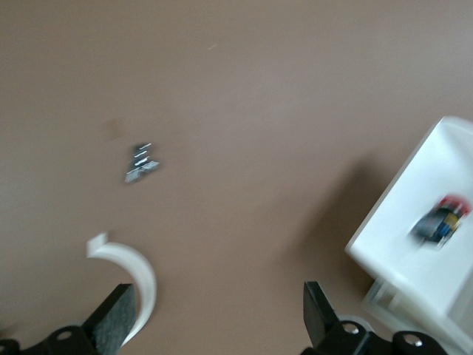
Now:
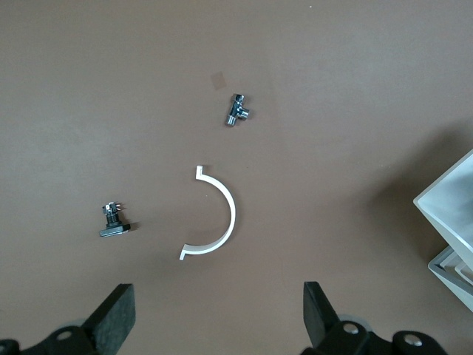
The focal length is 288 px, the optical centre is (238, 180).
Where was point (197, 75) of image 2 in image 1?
[85, 124]
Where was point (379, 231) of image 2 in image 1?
[314, 275]
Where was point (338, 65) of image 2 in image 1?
[248, 105]
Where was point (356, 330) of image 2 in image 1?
on the gripper
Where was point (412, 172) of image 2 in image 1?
[336, 208]
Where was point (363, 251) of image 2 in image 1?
[302, 301]
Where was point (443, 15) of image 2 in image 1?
[336, 58]
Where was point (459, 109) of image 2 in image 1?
[364, 143]
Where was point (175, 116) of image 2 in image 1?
[58, 176]
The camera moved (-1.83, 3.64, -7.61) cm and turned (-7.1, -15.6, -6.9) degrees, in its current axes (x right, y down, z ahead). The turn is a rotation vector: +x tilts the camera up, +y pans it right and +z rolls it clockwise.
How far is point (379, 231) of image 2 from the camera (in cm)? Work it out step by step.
Match in image 1: (314, 275)
Lens distortion: small
With the camera's turn undone = (314, 275) rotated by (7.1, 15.6, 6.9) degrees = (390, 259)
Disparity in y = 259 - 231 = 28 px
Pixels from centre = 259 - 180 = 79 px
Depth = (focal length * move down - pixels from centre * move ahead) / disparity = (288 * 3.64 - 79 * (-7.61)) / 28 = (1048.32 - (-601.19)) / 28 = 1649.51 / 28 = 58.9 cm
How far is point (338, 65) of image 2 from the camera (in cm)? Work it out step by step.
Match in image 1: (248, 105)
Lens distortion: small
With the camera's turn undone = (248, 105) rotated by (7.1, 15.6, 6.9) degrees = (344, 67)
Disparity in x = 344 - 338 = 6 px, too small to triangulate
Depth ~ 53.5 cm
